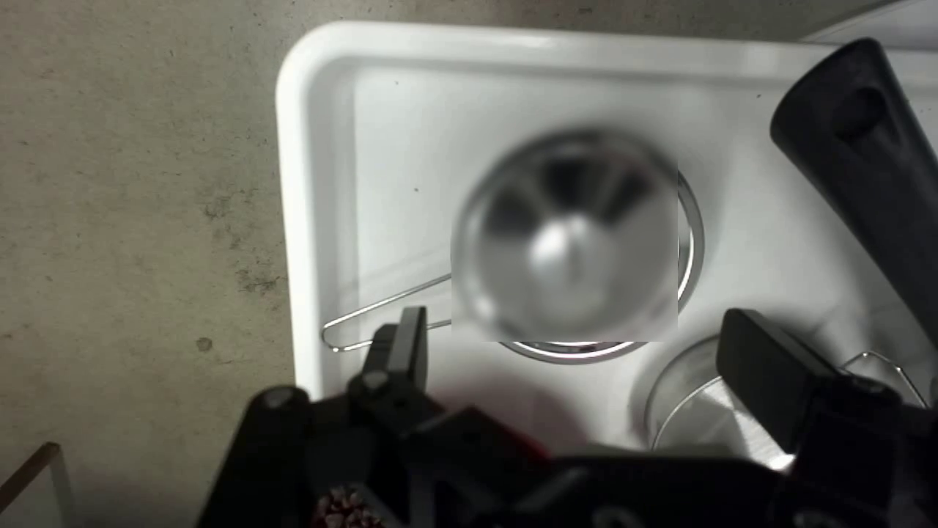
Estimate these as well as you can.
Question: Is the metal lid near (569, 271) small enough across to fit a 4 cm opening?
[1] No
[2] Yes
Answer: 1

Question: What's the spatial distance between the metal lid near (569, 271) and the white tray near (298, 219)?
[1] 7.8 cm
[2] 11.4 cm
Answer: 2

